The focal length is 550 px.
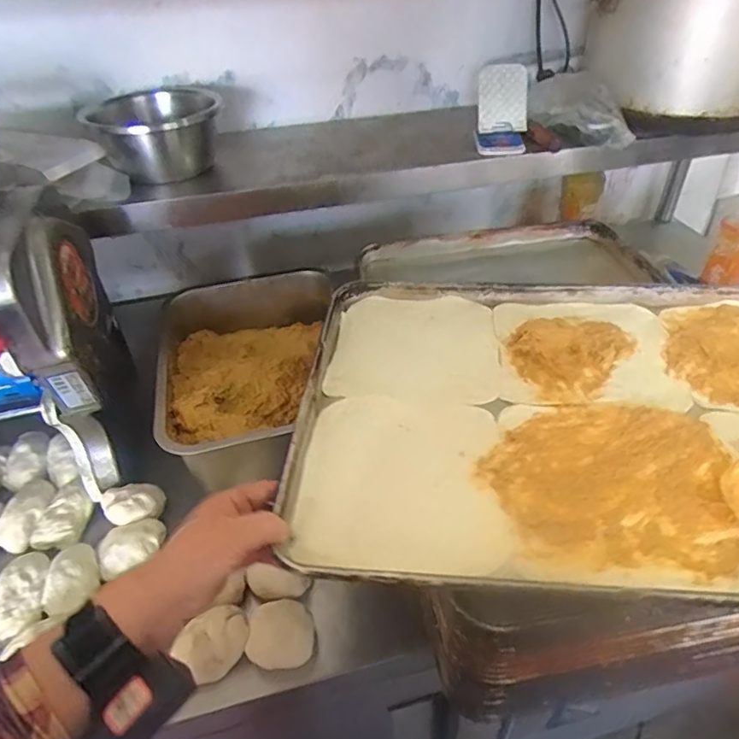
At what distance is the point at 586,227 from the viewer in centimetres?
88.2

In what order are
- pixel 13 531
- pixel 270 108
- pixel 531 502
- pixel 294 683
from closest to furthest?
1. pixel 531 502
2. pixel 294 683
3. pixel 13 531
4. pixel 270 108

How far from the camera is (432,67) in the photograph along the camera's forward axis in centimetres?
101.9

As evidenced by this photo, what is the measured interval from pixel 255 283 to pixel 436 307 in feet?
1.059

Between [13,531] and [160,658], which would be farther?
[13,531]

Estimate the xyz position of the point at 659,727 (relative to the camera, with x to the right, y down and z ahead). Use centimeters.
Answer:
(62.1, 76.4, 116.3)

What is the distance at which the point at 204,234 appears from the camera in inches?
39.97

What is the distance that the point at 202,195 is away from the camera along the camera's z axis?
75.6 centimetres

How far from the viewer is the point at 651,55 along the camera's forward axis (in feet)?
2.634

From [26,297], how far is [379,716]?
2.007 ft

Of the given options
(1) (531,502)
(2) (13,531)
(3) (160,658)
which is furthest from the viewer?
(2) (13,531)

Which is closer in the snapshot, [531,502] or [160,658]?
[160,658]

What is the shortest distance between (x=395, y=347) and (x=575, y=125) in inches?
20.12

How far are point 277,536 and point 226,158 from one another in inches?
24.44

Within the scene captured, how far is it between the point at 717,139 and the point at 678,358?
53.0 centimetres

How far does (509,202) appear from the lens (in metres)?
1.255

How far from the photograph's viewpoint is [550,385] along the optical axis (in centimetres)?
56.9

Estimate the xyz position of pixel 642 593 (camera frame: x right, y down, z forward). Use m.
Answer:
(0.193, 0.158, 0.384)

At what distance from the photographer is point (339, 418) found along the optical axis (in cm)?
54.7

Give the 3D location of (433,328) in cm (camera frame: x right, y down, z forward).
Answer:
(7.8, -5.0, 66.5)

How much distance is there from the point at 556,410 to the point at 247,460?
0.365 meters

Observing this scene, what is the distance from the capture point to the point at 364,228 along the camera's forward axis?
3.876ft
